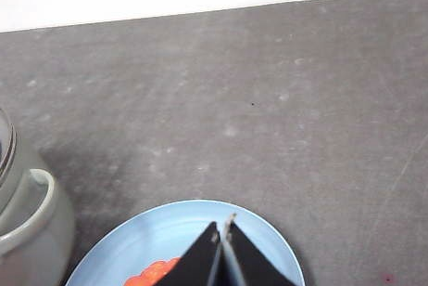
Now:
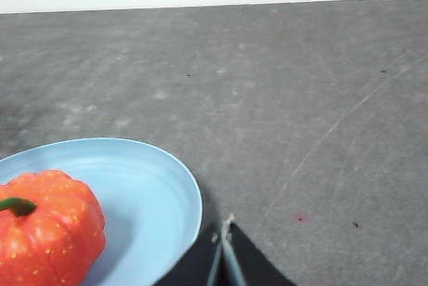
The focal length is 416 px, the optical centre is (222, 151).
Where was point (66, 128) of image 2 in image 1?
[154, 176]
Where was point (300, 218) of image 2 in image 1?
[388, 278]
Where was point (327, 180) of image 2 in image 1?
[407, 233]
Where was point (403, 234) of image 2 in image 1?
out of view
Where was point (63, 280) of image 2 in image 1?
out of view
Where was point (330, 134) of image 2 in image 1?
[402, 176]
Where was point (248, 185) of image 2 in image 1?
[334, 240]
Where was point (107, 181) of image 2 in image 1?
hidden
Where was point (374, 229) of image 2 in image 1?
out of view
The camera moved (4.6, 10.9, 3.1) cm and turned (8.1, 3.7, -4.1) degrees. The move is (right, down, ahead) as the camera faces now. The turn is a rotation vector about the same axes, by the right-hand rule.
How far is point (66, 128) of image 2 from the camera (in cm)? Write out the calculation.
In image 1: (154, 176)
Lens distortion: small
Corrected for the turn = (154, 176) rotated by (-8.1, -3.7, 4.1) degrees = (121, 231)
Parallax in y = 231 - 128 = 103 px
Pixels from centre = 231 - 151 = 80 px
Depth = (focal length * move down - pixels from centre * move ahead) / parallax = (416 * 10.9 - 80 * 3.1) / 103 = (4534.4 - 248) / 103 = 4286.4 / 103 = 41.6 cm
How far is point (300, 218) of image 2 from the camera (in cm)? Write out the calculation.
In image 1: (388, 278)
Lens distortion: small
Corrected for the turn = (388, 278) rotated by (-8.1, -3.7, 4.1) degrees = (354, 353)
Parallax in y = 353 - 218 = 135 px
Pixels from centre = 353 - 151 = 202 px
Depth = (focal length * move down - pixels from centre * move ahead) / parallax = (416 * 10.9 - 202 * 3.1) / 135 = (4534.4 - 626.2) / 135 = 3908.2 / 135 = 28.9 cm
